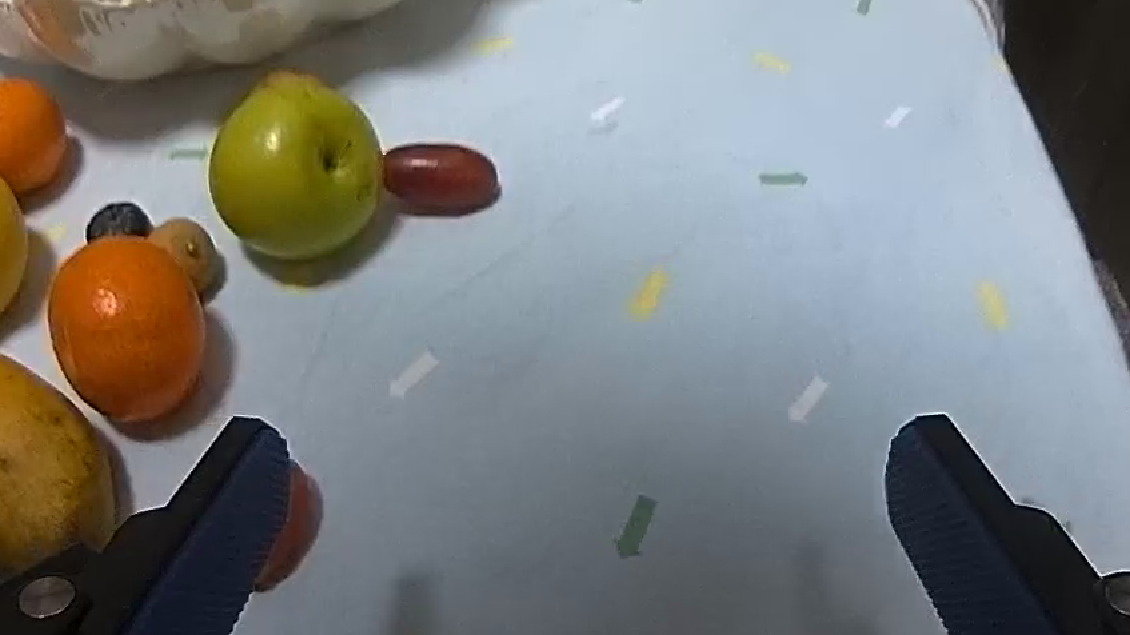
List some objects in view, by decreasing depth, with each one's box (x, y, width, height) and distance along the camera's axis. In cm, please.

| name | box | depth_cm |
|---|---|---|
| small brown fruit | [149, 217, 75, 82] | 20.3 |
| green apple | [208, 71, 174, 190] | 19.6 |
| orange fruit | [47, 236, 158, 186] | 16.3 |

